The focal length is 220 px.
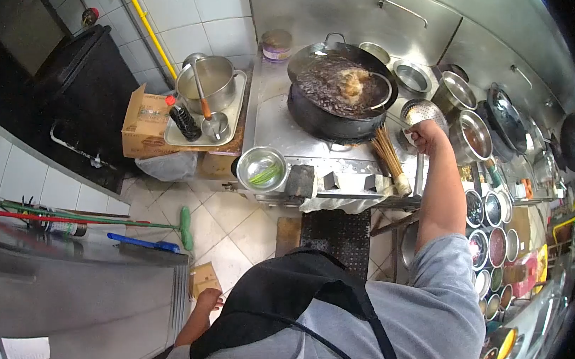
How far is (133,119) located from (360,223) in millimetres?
1511

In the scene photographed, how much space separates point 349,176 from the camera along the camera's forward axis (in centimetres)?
78.0

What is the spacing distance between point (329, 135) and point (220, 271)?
1.07m

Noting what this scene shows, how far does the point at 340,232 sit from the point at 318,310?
48.37 inches

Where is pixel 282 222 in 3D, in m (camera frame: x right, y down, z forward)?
(-0.029, 0.288, 1.424)

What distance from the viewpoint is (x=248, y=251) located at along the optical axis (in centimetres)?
133.3

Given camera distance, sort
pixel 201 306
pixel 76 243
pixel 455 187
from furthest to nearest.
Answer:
pixel 76 243 > pixel 201 306 > pixel 455 187

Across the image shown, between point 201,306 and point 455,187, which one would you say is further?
point 201,306

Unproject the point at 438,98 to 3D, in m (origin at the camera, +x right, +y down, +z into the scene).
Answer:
(0.769, -0.397, 0.841)

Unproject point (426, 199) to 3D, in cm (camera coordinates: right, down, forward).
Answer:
(28.7, 3.9, 37.9)

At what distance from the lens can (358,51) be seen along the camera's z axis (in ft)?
2.77

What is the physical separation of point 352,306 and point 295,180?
1.740ft

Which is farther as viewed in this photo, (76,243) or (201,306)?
(76,243)

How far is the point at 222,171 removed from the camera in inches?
49.32

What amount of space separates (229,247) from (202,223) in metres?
0.27

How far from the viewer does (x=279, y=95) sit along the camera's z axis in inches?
38.87

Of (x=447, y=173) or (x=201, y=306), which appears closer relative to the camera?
(x=447, y=173)

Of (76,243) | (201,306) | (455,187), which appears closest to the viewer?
(455,187)

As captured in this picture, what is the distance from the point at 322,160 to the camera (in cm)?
84.8

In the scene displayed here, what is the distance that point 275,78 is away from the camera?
102.9 centimetres

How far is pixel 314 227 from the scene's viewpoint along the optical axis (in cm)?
143.8

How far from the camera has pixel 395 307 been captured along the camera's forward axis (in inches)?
8.44

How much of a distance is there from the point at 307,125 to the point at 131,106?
0.85 m
